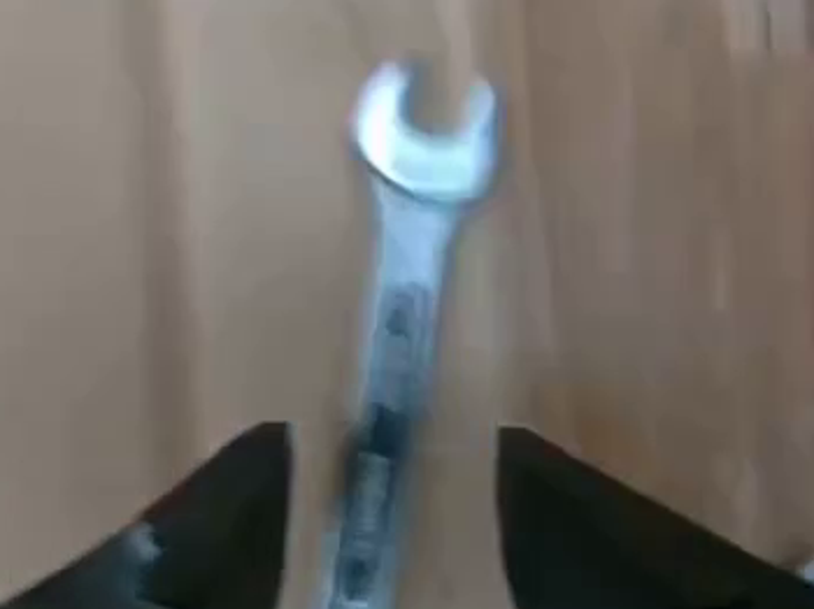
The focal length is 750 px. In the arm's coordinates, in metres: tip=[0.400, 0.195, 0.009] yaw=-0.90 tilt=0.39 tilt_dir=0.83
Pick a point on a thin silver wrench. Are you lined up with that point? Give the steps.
Thin silver wrench: at (391, 368)
Going straight down, the gripper lands at: (395, 438)
Offset right in the picture ~ -0.001 m
Offset up in the picture ~ 0.011 m
Picture right, in the arm's axes = (cos(yaw), sin(yaw)) = (cos(-0.90), sin(-0.90)) = (0.622, -0.783)
Picture up, in the arm's axes = (-sin(yaw), cos(yaw)) = (0.783, 0.622)
Move = offset right * picture right + offset up * picture up = -0.001 * (0.622, -0.783) + 0.011 * (0.783, 0.622) = (0.008, 0.008) m
Target = tip + move = (0.400, 0.195) + (0.008, 0.008) = (0.408, 0.203) m
Distance to move = sqrt(0.008**2 + 0.008**2) = 0.011 m
Lined up (within 0.02 m)? 0.011 < 0.02, so yes
